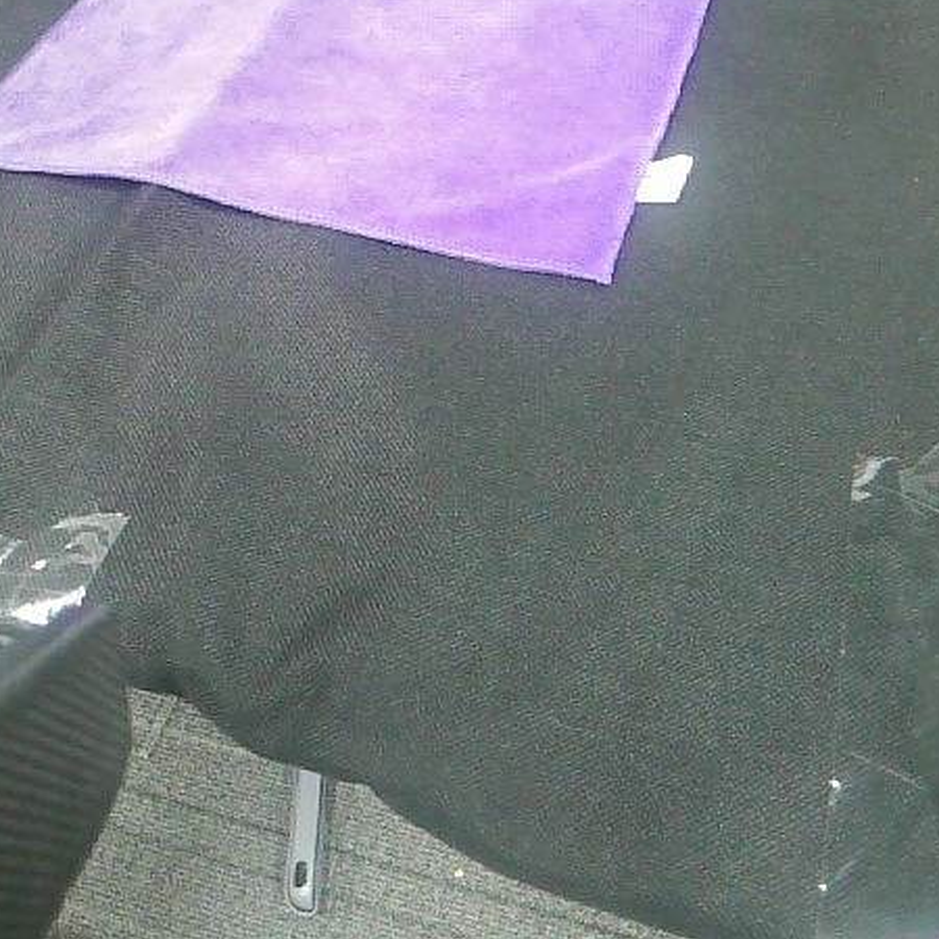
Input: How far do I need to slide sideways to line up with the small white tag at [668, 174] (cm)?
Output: 7.5 to the right
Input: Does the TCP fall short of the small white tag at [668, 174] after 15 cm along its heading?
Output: yes
